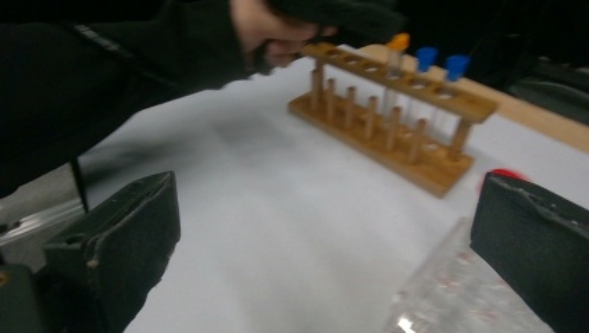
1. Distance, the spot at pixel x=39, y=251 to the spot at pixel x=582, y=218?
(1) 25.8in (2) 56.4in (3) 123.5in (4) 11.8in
2
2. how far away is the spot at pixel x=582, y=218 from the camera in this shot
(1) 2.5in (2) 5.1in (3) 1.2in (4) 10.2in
1
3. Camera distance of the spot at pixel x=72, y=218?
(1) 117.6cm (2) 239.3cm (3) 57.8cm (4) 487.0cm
1
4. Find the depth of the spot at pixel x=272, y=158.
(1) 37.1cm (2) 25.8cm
1
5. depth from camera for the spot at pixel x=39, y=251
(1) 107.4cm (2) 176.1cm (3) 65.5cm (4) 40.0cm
1
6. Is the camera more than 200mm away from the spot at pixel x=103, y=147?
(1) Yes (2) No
1
